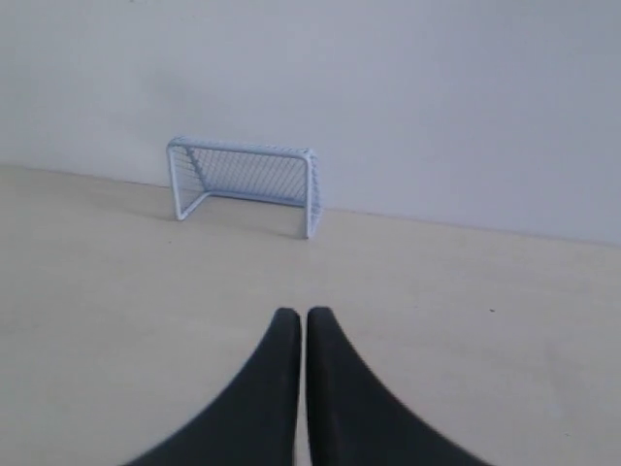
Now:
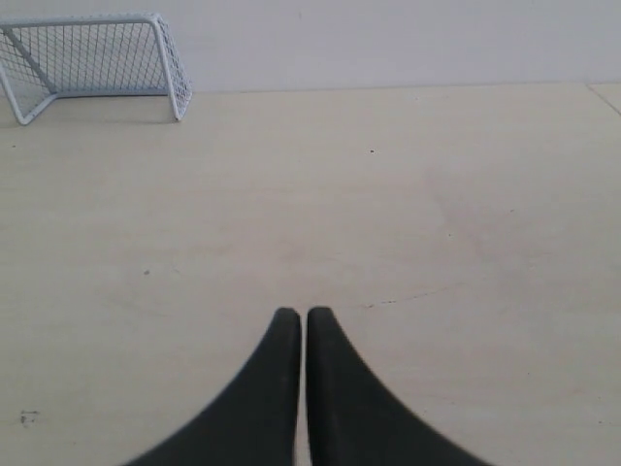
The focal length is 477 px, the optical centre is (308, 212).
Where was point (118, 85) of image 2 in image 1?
[262, 193]
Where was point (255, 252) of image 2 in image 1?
hidden
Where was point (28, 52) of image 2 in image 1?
[196, 160]
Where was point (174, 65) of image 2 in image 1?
[315, 191]
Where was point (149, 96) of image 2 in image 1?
[286, 206]
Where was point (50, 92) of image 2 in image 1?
[205, 190]
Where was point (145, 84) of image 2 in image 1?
[284, 195]
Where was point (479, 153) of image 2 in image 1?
[609, 338]
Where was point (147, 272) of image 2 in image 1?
hidden
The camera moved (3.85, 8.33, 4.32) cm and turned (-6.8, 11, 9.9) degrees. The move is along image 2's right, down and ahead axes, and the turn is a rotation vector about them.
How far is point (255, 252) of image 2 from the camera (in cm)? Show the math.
Match in image 1: hidden, so can't triangulate
Depth by eye: about 39.6 cm
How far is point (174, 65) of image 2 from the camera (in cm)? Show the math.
Match in image 1: (315, 191)
Lens distortion: small
With the camera's turn undone = (315, 191) rotated by (6.8, -11, -9.9) degrees = (214, 140)
Shift in y = 140 - 65 = 75 px
Pixels from centre = 140 - 212 = -72 px
Depth = (focal length * move down - pixels from centre * move ahead) / shift = (477 * 8.33 - (-72) * 4.32) / 75 = (3973.41 - (-311.04)) / 75 = 4284.45 / 75 = 57.1 cm
